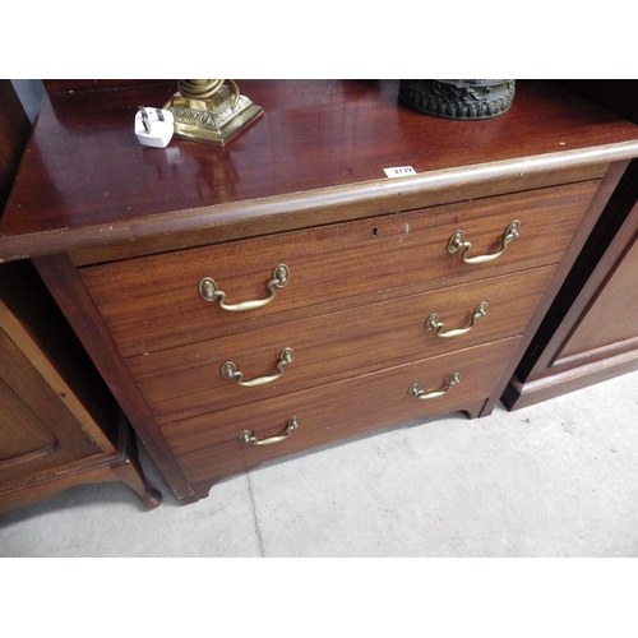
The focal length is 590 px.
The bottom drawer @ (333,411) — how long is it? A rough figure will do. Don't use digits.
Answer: sixty-eight centimetres
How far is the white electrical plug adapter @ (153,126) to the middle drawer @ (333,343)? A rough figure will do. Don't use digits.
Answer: forty-four centimetres
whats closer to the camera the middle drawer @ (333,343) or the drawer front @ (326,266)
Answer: the drawer front
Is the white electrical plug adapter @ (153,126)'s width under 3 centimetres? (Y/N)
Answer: N
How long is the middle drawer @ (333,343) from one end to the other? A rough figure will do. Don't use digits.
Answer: seventy centimetres
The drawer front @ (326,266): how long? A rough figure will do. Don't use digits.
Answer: seventy-three centimetres
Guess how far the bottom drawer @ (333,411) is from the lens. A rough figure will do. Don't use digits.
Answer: one hundred sixteen centimetres
